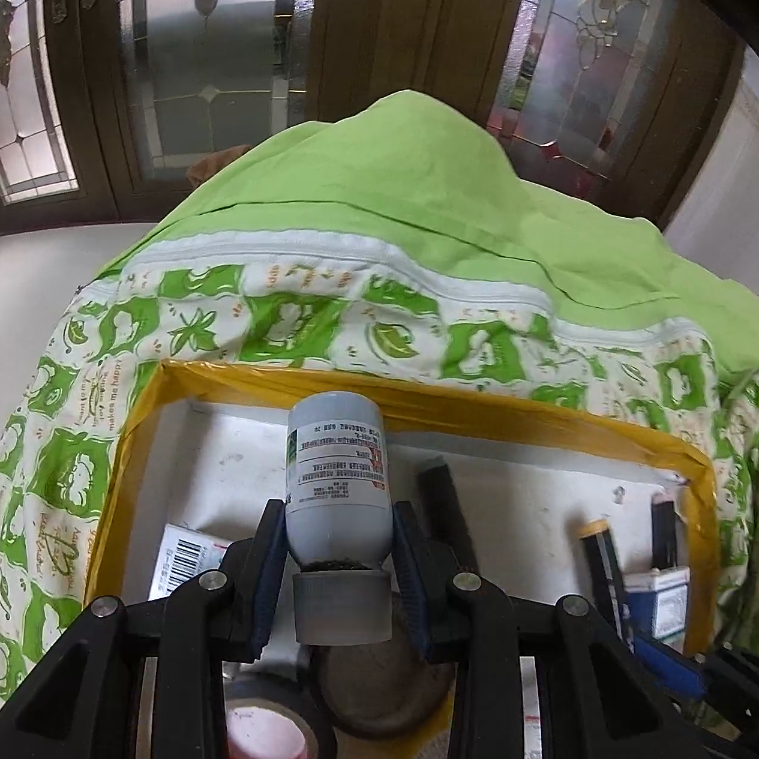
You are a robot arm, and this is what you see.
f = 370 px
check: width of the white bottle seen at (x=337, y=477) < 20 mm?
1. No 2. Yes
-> 1. No
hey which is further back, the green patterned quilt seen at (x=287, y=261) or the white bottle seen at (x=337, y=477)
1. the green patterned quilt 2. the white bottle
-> 1. the green patterned quilt
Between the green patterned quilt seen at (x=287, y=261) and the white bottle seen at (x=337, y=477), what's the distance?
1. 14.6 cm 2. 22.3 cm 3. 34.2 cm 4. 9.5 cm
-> 4. 9.5 cm
